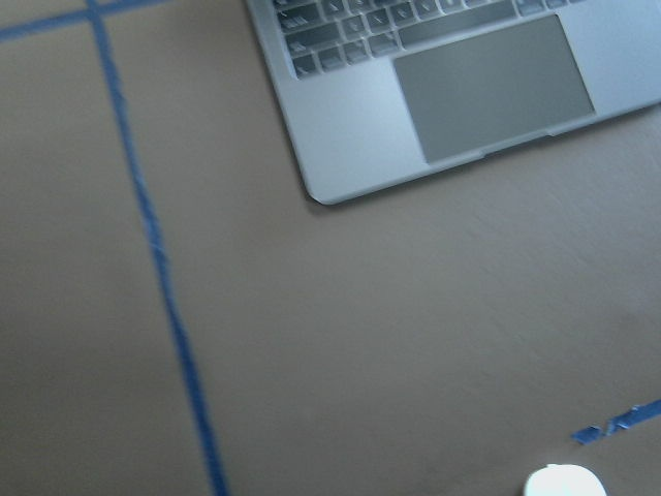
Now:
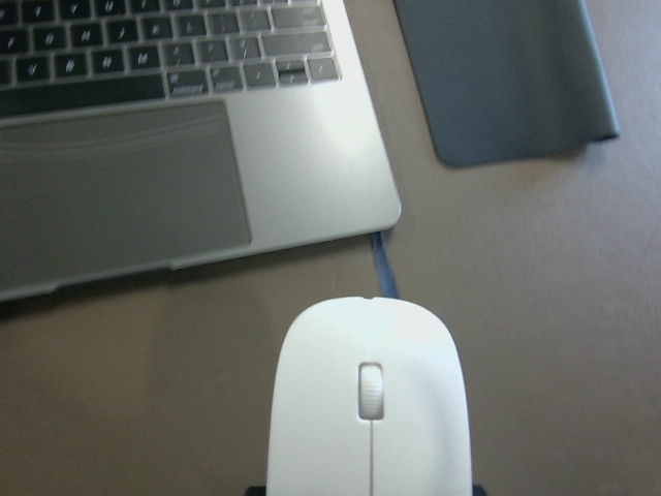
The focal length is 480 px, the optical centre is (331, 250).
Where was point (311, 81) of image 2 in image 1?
out of view
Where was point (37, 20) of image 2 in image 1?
out of view
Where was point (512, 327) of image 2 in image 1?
out of view
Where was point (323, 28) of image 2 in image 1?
out of view
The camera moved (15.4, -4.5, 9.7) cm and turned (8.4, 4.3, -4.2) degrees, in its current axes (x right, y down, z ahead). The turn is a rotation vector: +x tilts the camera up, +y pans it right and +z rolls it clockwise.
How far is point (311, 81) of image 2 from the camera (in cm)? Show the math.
Match in image 1: out of view, so can't triangulate
Depth by eye ≈ 28.1 cm
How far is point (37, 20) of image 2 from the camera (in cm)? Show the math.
Match in image 1: out of view, so can't triangulate
Depth by eye ≈ 26.6 cm
